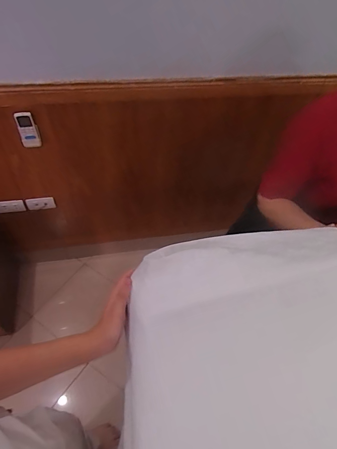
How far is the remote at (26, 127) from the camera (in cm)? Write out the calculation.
Endpoints: (22, 111), (33, 148)
Actual span ≈ 12.9 cm
Apparent span = √((33 - 22)² + (148 - 111)²) = 39 px
Focal length ≈ 320 px
Distance from the camera = focal length · actual span / apparent span = 320 · 12.9 / 39 = 105.8 cm
